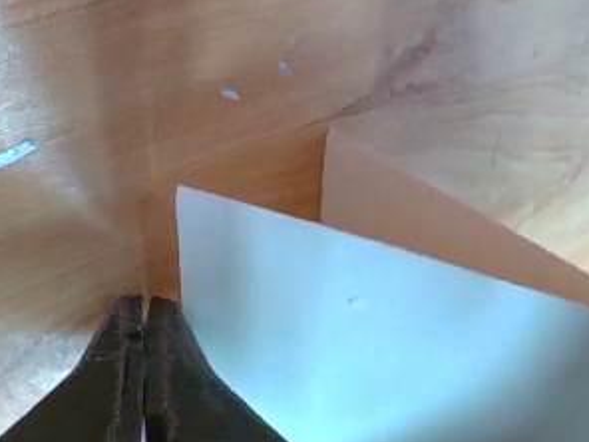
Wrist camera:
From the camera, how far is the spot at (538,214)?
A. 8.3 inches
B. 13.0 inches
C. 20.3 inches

A. 8.3 inches

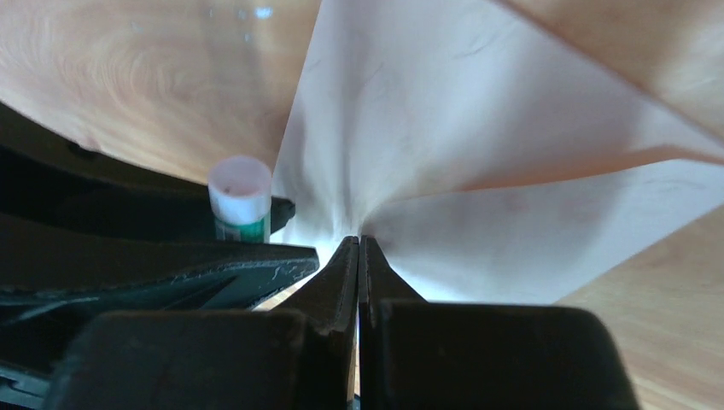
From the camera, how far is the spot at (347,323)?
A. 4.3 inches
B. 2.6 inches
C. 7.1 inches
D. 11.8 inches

B. 2.6 inches

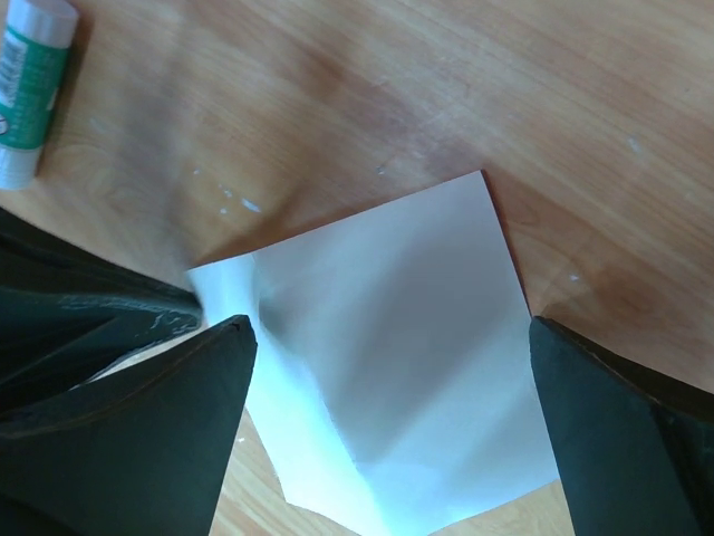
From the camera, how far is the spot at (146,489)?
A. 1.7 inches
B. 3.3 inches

B. 3.3 inches

